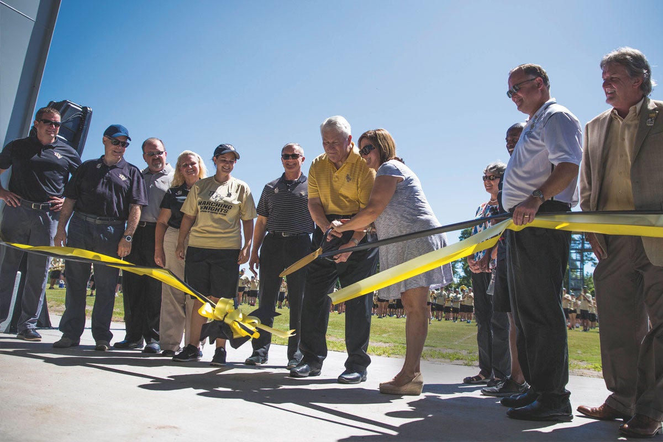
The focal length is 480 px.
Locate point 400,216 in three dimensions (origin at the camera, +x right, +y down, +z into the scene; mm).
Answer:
(537, -32, 3746)

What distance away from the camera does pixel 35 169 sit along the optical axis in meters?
5.38

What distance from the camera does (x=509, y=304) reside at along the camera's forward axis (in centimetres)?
386

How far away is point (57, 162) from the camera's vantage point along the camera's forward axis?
553 cm

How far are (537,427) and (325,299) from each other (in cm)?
216

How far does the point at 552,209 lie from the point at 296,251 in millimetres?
2679

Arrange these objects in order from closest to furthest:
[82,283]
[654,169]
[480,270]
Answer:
1. [654,169]
2. [480,270]
3. [82,283]

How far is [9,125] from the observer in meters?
5.78

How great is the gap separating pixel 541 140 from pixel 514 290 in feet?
3.00

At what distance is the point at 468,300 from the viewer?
3247 cm

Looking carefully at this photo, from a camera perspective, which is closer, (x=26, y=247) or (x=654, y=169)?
(x=654, y=169)

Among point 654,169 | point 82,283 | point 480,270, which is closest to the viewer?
point 654,169

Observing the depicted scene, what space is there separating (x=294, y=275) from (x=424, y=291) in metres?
1.71

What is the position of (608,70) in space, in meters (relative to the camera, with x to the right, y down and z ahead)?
(1.66, -0.90, 2.88)

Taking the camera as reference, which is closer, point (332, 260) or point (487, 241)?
point (487, 241)

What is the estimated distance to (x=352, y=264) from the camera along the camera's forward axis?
415 centimetres

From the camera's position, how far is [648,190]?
8.79 feet

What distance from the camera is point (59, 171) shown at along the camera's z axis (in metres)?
5.55

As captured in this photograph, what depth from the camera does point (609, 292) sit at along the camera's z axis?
115 inches

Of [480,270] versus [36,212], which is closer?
[480,270]

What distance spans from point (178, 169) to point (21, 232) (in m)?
1.82

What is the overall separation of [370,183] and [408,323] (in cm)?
136

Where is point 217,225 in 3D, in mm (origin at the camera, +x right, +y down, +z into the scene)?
(-1139, 42, 4812)
